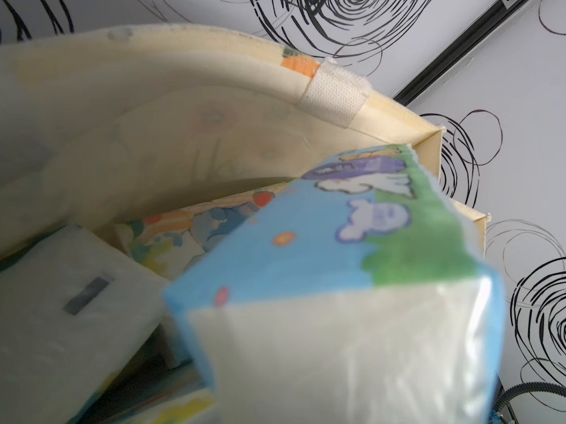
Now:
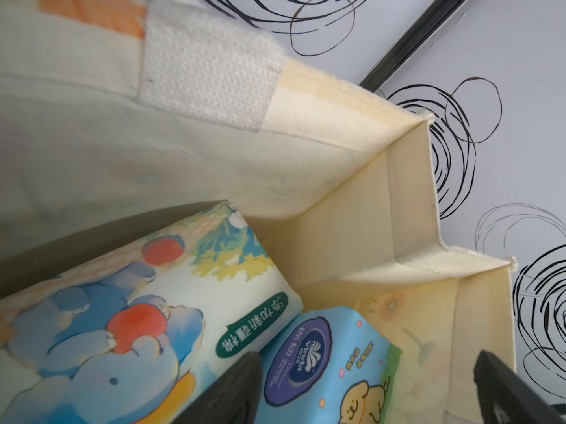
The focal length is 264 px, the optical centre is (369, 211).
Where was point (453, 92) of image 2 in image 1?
[461, 121]
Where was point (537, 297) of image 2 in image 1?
[533, 308]
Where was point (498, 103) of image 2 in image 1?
[499, 132]
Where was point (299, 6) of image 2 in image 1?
[340, 46]
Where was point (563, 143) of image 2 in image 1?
[555, 168]
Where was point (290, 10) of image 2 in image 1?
[332, 49]
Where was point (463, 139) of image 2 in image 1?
[468, 162]
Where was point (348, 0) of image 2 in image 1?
[378, 44]
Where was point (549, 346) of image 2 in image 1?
[544, 357]
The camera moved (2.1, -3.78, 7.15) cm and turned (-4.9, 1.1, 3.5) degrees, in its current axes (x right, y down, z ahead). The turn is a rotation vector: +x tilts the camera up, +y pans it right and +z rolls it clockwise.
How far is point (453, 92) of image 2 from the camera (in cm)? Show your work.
Same point in image 1: (461, 121)
Lens distortion: small, but non-square pixels can throw off triangulation
Depth: about 56.3 cm
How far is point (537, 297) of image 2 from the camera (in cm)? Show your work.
Same point in image 1: (533, 308)
Lens distortion: small, but non-square pixels can throw off triangulation
Depth: about 56.8 cm
